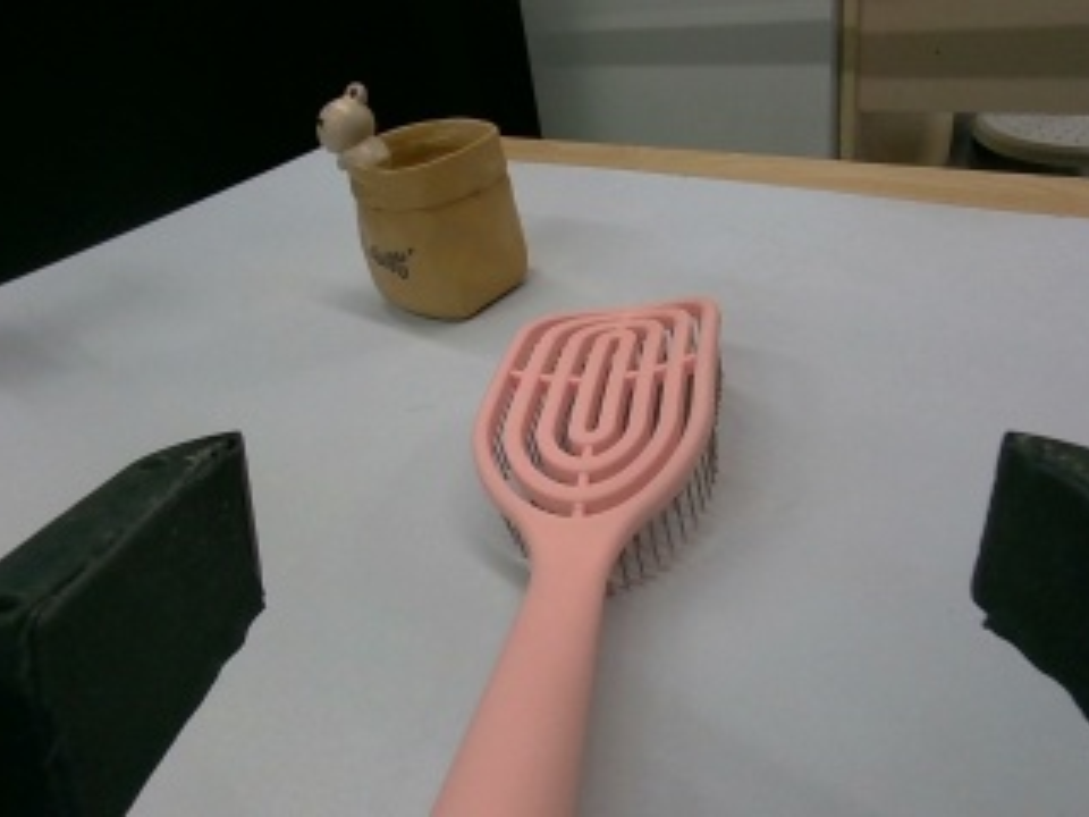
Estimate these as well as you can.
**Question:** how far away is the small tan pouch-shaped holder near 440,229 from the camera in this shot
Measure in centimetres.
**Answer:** Around 33.3 centimetres.

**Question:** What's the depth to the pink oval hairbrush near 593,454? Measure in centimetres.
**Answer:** Around 21.1 centimetres.

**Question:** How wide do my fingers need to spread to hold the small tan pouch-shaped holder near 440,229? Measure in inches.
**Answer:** Around 2.9 inches.

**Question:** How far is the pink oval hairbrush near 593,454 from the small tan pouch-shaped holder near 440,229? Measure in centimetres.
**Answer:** Around 16.5 centimetres.

